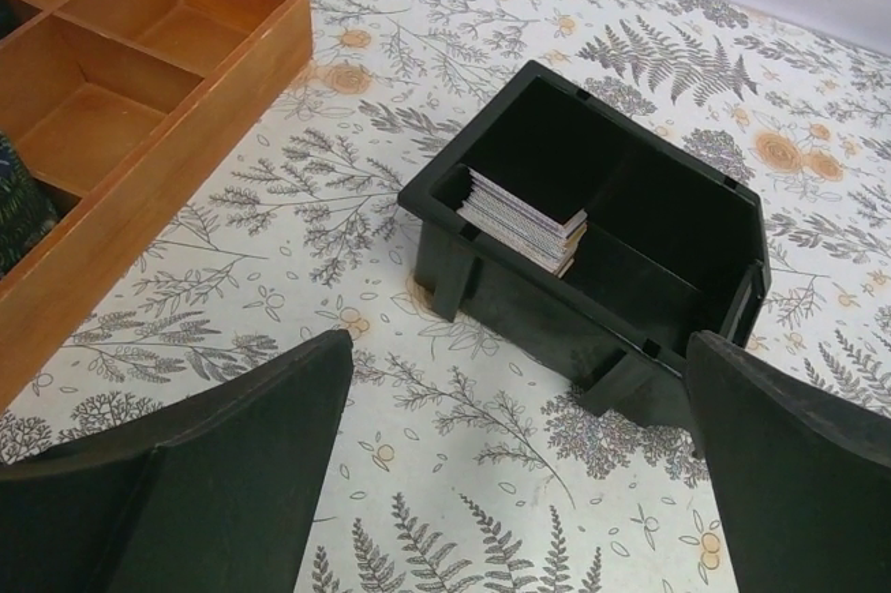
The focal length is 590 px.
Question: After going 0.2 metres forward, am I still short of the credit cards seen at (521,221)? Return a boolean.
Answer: False

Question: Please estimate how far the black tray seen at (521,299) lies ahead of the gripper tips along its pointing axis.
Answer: About 3.1 inches

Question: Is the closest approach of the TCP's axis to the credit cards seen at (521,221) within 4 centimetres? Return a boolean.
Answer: False

